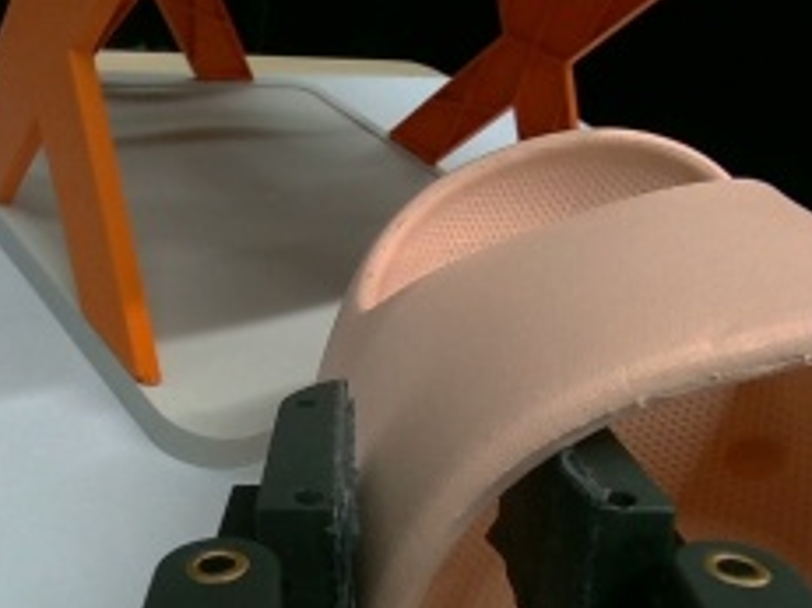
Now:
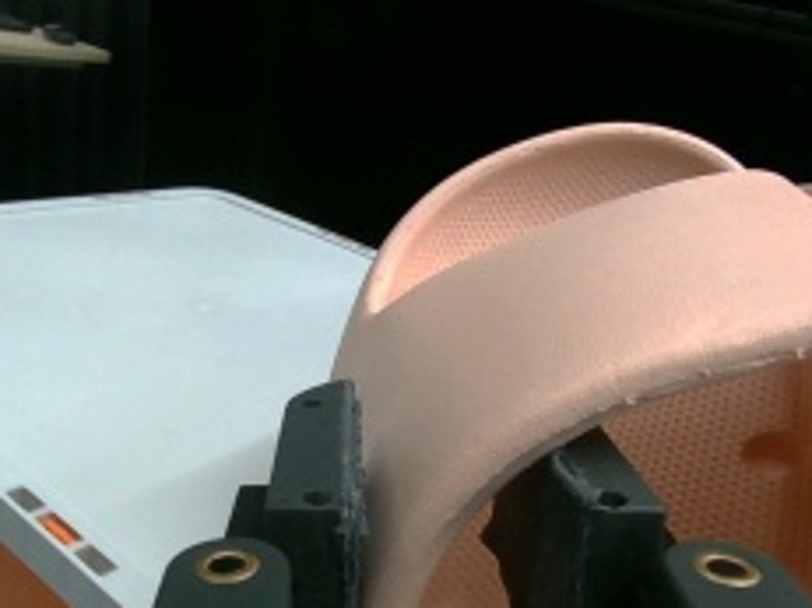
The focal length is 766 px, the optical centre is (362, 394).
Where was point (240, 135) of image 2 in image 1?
out of view
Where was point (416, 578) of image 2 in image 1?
moved
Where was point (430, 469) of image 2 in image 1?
moved
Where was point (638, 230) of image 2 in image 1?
moved
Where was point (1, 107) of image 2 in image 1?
out of view
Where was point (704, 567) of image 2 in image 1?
on the gripper
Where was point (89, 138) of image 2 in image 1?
out of view
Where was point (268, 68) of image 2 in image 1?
out of view
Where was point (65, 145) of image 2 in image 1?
out of view
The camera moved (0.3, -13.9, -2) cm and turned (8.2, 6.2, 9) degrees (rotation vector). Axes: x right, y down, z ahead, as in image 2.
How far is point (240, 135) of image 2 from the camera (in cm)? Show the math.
Same point in image 1: out of view, so can't triangulate
Estimated depth: about 165.3 cm
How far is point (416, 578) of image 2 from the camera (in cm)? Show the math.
Same point in image 1: it moved, so can't triangulate
Estimated depth: about 8.3 cm
